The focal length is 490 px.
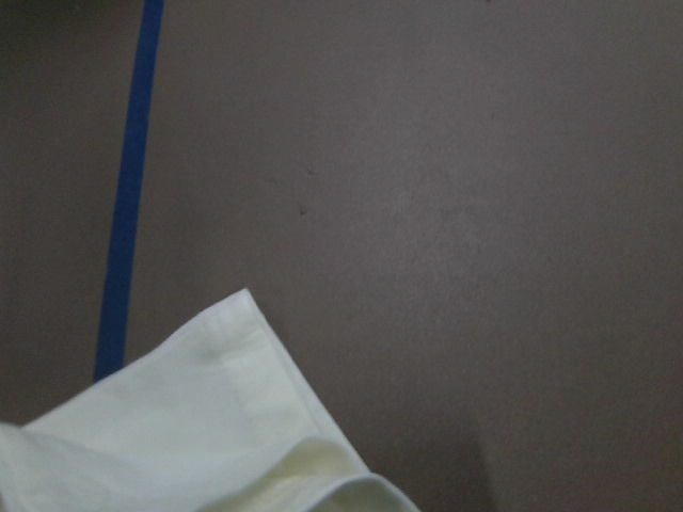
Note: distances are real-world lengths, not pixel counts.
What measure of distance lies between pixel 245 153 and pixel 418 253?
91 millimetres

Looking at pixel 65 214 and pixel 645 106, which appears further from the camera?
pixel 645 106

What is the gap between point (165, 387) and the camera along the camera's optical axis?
0.177 m

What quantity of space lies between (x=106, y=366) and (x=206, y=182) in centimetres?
8.6

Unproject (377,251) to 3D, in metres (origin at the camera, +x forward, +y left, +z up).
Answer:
(0.210, -0.015, 0.001)

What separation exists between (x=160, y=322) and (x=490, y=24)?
0.773 ft

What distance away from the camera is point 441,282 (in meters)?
0.206

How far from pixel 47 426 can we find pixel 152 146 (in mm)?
122

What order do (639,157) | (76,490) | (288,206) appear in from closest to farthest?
(76,490)
(288,206)
(639,157)

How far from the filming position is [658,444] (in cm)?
18.4

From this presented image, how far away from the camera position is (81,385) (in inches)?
6.98

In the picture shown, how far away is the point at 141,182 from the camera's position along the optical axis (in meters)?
0.216

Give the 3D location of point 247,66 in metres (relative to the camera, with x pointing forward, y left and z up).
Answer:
(0.250, 0.048, 0.095)

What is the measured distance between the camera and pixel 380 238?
213 millimetres

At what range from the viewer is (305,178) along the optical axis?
0.732 ft

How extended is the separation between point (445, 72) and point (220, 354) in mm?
182

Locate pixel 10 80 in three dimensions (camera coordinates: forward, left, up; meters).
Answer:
(0.234, 0.159, 0.083)

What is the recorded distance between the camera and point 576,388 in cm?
19.1

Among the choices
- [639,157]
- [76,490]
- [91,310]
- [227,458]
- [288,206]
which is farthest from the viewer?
[639,157]

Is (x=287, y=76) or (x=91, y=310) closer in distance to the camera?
(x=91, y=310)

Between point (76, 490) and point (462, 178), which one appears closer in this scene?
point (76, 490)

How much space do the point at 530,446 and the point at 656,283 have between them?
0.095m

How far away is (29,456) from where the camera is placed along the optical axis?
14.9 centimetres
